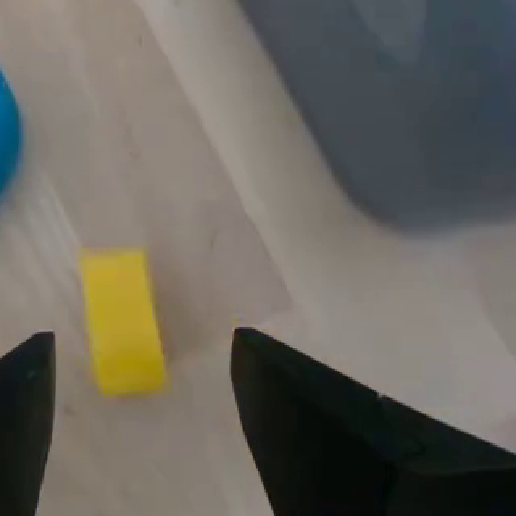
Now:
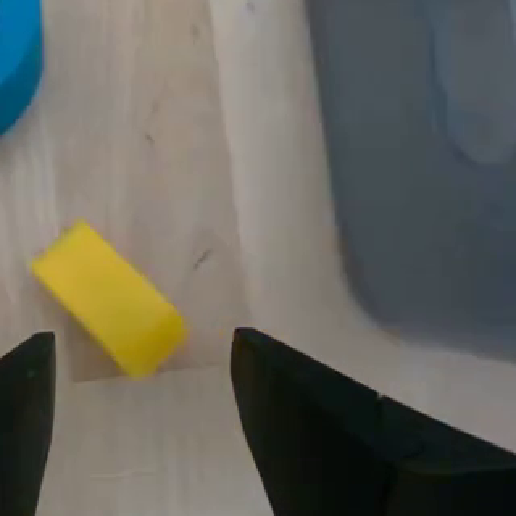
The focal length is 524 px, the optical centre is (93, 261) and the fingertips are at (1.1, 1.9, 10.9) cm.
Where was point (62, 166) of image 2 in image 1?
[67, 200]
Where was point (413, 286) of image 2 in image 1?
[414, 182]
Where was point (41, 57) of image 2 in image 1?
[15, 112]
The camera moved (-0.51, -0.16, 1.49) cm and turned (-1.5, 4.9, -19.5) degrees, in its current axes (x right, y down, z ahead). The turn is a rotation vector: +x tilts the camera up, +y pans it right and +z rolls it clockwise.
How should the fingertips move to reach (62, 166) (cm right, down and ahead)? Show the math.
Same point in image 1: (67, 200)
Lens distortion: small
Corrected for the turn = (67, 200) rotated by (1.5, -4.9, 19.5) degrees = (47, 173)
Disparity in x = 47 - 62 = -15 px
Pixels from centre = 47 - 93 = -46 px
Depth = (focal length * move right - pixels from centre * move ahead) / disparity = (524 * (-0.51) - (-46) * 1.49) / (-15) = (-267.24 - (-68.54)) / (-15) = -198.7 / (-15) = 13.2 cm
Right of the camera = (x - centre x) * depth / focal length = (62 - 93) * 13.2 / 524 = -0.8 cm
Down from the camera = (y - centre y) * depth / focal length = (166 - 261) * 13.2 / 524 = -2.4 cm
Offset = (right, down, depth) - fingertips = (-0.8, -2.4, 13.2) - (1.1, 1.9, 10.9) = (-1.9, -4.3, 2.3) cm
Would closing now pinch that exact spot? no
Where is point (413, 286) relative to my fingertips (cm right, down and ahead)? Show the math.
Same point in image 1: (414, 182)
Lens distortion: small
Corrected for the turn = (414, 182) rotated by (1.5, -4.9, 19.5) degrees = (366, 272)
Disparity in x = 366 - 413 = -47 px
Pixels from centre = 366 - 93 = 273 px
Depth = (focal length * move right - pixels from centre * move ahead) / disparity = (524 * (-0.51) - 273 * 1.49) / (-47) = (-267.24 - 406.77) / (-47) = -674.01 / (-47) = 14.3 cm
Right of the camera = (x - centre x) * depth / focal length = (413 - 93) * 14.3 / 524 = 8.7 cm
Down from the camera = (y - centre y) * depth / focal length = (286 - 261) * 14.3 / 524 = 0.7 cm
Offset = (right, down, depth) - fingertips = (8.7, 0.7, 14.3) - (1.1, 1.9, 10.9) = (7.6, -1.2, 3.4) cm
Would closing now pinch that exact spot? no
